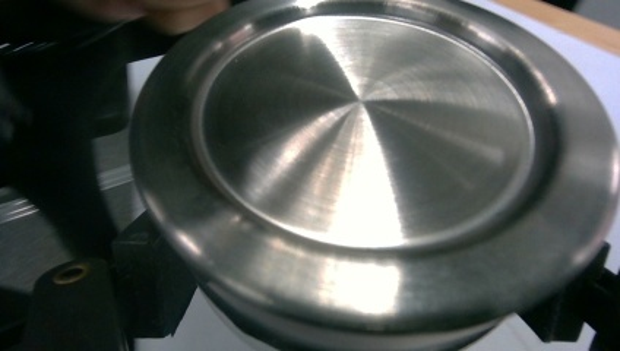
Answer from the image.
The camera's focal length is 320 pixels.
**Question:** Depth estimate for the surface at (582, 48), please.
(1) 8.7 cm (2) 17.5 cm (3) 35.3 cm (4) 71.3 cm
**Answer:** 3

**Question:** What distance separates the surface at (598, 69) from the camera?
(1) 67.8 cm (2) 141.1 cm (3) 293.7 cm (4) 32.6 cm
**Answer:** 4

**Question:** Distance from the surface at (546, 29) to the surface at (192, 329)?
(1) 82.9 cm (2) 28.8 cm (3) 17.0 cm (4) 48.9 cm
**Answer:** 4

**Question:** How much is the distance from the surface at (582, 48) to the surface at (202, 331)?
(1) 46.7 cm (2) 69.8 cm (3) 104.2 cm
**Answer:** 1

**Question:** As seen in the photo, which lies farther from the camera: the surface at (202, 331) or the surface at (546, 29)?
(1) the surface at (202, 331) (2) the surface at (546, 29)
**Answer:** 2

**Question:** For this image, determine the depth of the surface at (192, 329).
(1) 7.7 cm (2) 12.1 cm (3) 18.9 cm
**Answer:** 3

